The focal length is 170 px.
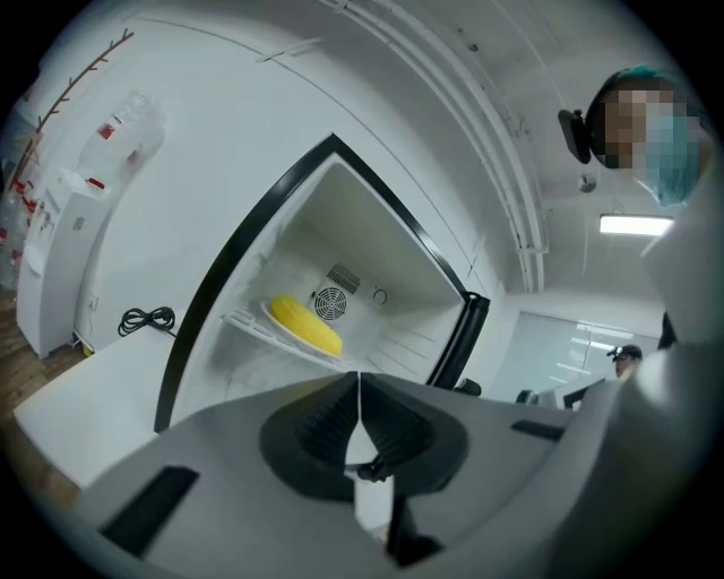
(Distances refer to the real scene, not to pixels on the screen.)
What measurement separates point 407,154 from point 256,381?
156.7 cm

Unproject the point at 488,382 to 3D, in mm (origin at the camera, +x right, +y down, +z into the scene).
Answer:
(1980, 1464, 2114)

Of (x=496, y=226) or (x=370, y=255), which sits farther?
(x=496, y=226)

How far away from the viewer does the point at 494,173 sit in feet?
3.794

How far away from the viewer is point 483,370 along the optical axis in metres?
2.115

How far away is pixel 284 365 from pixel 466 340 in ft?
1.365

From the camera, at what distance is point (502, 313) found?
2.312 meters

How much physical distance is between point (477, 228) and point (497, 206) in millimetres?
454

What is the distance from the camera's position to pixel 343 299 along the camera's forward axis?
16.74 inches

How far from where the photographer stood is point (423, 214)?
1183 mm

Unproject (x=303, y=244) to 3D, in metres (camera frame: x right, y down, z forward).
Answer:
(-0.131, -0.102, 0.371)

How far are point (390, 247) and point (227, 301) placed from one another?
0.262m

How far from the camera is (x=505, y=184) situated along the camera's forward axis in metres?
1.185

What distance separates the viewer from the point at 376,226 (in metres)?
0.267

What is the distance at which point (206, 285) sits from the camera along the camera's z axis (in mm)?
134

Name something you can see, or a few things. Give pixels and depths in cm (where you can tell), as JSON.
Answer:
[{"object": "black cable", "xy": [147, 319]}, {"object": "corn", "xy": [306, 323], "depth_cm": 26.5}]

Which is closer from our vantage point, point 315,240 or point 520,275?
point 315,240

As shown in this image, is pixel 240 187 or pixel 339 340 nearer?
pixel 339 340
